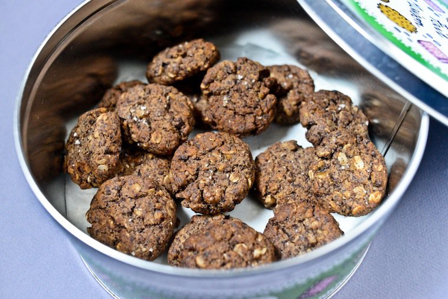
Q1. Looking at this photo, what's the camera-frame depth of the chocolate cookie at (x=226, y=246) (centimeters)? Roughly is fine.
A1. ~38 cm.

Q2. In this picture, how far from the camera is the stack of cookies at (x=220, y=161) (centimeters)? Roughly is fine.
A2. ~43 cm.

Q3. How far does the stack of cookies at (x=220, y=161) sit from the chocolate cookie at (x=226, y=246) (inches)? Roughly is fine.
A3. ~3 in.

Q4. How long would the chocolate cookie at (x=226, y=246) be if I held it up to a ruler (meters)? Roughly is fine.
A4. ~0.05 m.

